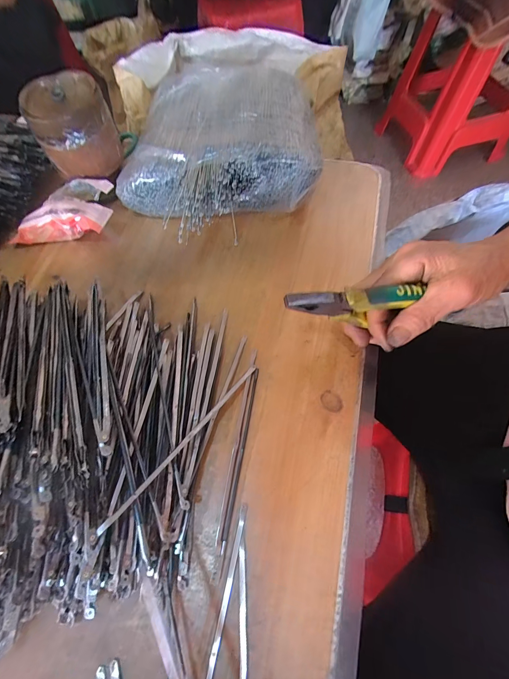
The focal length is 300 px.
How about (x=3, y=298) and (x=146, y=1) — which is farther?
(x=146, y=1)

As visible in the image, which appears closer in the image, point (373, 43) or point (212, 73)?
point (212, 73)

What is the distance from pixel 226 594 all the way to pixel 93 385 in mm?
182

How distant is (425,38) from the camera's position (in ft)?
5.15

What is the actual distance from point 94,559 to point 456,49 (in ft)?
8.05

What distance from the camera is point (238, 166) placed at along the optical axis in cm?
32.1

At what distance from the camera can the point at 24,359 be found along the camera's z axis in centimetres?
22.5

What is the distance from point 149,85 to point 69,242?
0.31m

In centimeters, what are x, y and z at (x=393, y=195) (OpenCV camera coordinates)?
(60.3, -62.2, 142.5)

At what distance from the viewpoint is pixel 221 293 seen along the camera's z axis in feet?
1.08

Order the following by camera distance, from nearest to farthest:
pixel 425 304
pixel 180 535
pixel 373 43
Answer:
pixel 180 535 → pixel 425 304 → pixel 373 43

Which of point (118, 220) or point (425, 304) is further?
point (118, 220)

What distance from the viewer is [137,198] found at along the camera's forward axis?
35.6cm

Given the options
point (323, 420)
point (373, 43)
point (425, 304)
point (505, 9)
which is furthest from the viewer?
point (373, 43)

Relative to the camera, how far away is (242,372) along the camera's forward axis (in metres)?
0.29

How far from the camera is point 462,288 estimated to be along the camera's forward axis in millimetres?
231

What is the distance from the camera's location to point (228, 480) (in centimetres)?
24.1

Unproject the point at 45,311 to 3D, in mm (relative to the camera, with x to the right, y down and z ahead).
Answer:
(-191, -25, 264)

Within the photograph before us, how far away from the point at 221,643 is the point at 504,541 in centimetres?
30.3

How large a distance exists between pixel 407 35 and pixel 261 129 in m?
2.17

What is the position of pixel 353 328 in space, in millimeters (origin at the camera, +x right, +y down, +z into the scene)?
(86, -8, 275)

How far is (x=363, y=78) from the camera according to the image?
1.81m

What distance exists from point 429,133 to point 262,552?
1.69 meters
